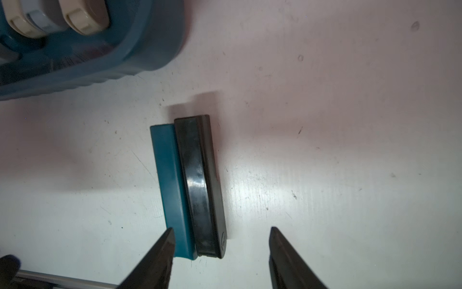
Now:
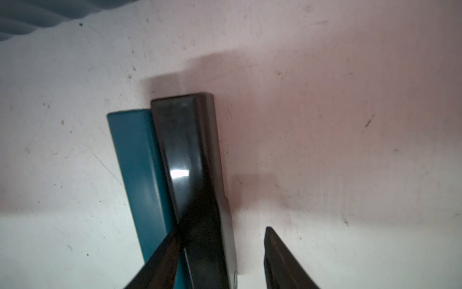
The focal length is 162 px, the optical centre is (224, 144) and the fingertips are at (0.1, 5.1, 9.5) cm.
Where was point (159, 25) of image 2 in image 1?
[178, 76]
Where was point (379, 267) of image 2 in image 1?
[320, 229]
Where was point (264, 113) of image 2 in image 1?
[239, 126]
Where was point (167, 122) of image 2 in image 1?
[183, 132]
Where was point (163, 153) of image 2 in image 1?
[180, 152]
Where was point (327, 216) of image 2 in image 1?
[283, 192]
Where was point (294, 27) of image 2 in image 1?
[253, 78]
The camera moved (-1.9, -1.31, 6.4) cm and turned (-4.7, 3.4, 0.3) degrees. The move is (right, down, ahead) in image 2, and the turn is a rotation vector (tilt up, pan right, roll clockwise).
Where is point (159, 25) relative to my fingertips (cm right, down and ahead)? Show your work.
Same point in image 1: (178, 76)
Lens distortion: small
With the camera's turn undone = (178, 76) rotated by (4.7, -3.4, -0.3) degrees = (165, 59)
Shift in y = 59 - 25 = 34 px
Pixels from centre = 59 - 144 = -85 px
Depth = (focal length · move down - pixels from centre · move ahead) / shift = (162 · (-1.31) - (-85) · 6.4) / 34 = (-212.22 - (-544)) / 34 = 331.78 / 34 = 9.8 cm
Right of the camera ≈ -3.9 cm
Down from the camera ≈ -6.7 cm
Offset = (right, down, depth) - fingertips = (-3.9, -6.7, 9.8) - (0.1, 5.1, 9.5) = (-4.0, -11.8, 0.3) cm
Between the fingers? no
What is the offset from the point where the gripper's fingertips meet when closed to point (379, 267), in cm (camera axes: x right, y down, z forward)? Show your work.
Same point in image 1: (320, 229)
Lens distortion: small
With the camera's turn undone = (320, 229) rotated by (4.7, -3.4, -0.3) degrees = (305, 210)
Shift in x = 305 - 379 = -74 px
Pixels from centre = 305 - 224 = 81 px
Depth = (focal length · move right - pixels from centre · move ahead) / shift = (162 · (-1.9) - 81 · 6.4) / (-74) = (-307.8 - 518.4) / (-74) = -826.2 / (-74) = 11.2 cm
Right of the camera ≈ 10.8 cm
Down from the camera ≈ 8.0 cm
Offset = (right, down, depth) - fingertips = (10.8, 8.0, 11.2) - (0.1, 5.1, 9.5) = (10.7, 2.9, 1.7) cm
Between the fingers? no
